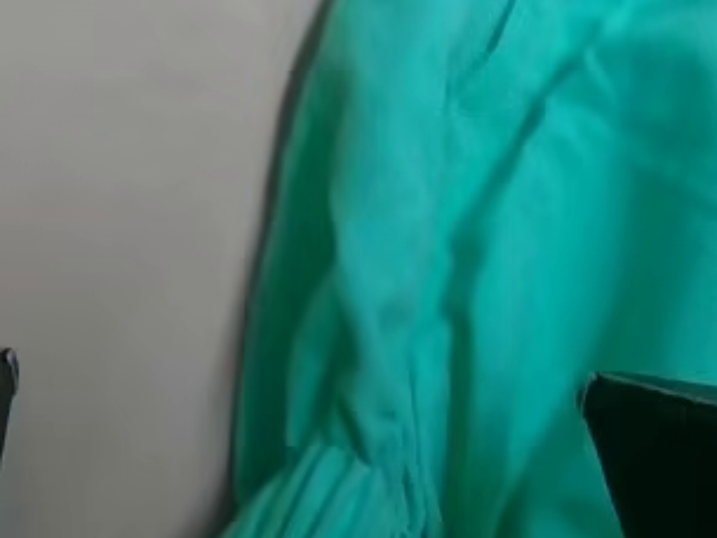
Query: Which lies at the greater depth: the point at (196, 318) or the point at (675, 283)?
Result: The point at (675, 283).
Query: Which lies at the greater depth: the point at (372, 536) or the point at (598, 189)?
Result: The point at (598, 189).
Query: Estimate the distance between the camera and the point at (278, 468).
Result: 11.8 cm.
